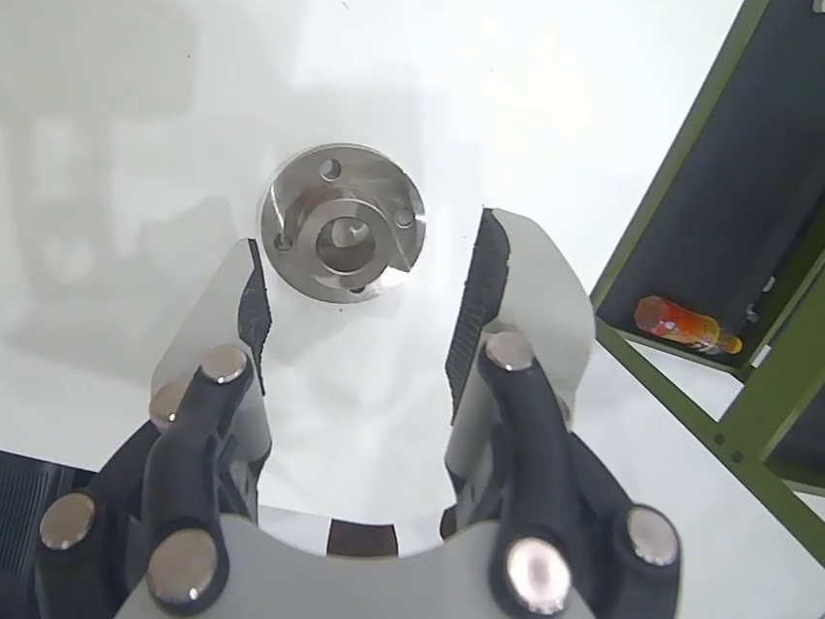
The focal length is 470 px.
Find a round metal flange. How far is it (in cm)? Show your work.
Location: (342, 215)
Edge pixels: (261, 224), (424, 224)
Size in the image = 424 − 261 = 163 px
Real size ≈ 5.5 cm
Distance from the camera = focal length × real size ÷ size in the image = 470 × 5.5 ÷ 163 = 15.9 cm
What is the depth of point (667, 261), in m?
0.763
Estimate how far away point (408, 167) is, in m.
0.162
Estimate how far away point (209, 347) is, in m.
0.094
